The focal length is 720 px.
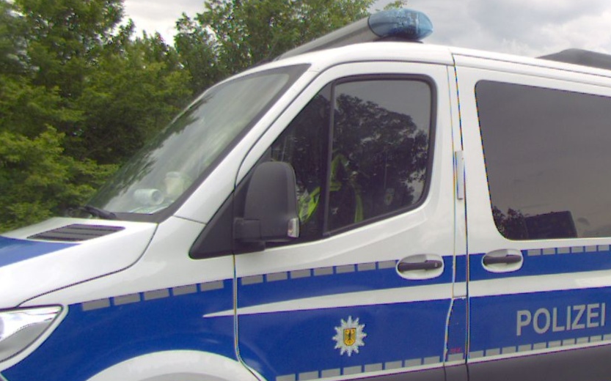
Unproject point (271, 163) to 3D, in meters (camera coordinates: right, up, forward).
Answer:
(-0.23, 0.18, 4.99)

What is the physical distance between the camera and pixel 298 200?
191 inches

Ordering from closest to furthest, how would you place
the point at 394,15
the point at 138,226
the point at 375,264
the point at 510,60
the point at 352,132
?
the point at 138,226 → the point at 375,264 → the point at 394,15 → the point at 510,60 → the point at 352,132

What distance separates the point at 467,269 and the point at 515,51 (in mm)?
1152

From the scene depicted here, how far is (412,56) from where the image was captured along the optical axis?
134 inches

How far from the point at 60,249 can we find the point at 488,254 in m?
1.88

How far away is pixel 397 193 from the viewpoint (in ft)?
11.6

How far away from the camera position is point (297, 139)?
4.82 metres

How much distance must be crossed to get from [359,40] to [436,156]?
2.37 ft

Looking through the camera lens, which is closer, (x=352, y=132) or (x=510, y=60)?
(x=510, y=60)

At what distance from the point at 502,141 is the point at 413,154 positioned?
1.48 feet

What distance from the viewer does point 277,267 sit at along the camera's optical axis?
2.95m

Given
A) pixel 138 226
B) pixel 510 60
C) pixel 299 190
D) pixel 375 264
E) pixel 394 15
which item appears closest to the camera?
pixel 138 226

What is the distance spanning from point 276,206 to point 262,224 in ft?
0.49

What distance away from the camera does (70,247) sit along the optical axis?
2.77 m

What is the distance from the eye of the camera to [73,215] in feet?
10.0

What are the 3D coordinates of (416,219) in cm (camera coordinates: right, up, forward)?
(51, -13, 326)

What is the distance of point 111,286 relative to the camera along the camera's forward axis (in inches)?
107

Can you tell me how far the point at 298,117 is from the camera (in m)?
4.70

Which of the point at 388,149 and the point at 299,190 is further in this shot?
the point at 299,190

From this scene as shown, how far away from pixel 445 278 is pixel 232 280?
1055mm

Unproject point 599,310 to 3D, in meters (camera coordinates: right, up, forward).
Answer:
(1.60, -0.62, 3.74)

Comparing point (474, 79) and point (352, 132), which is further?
point (352, 132)
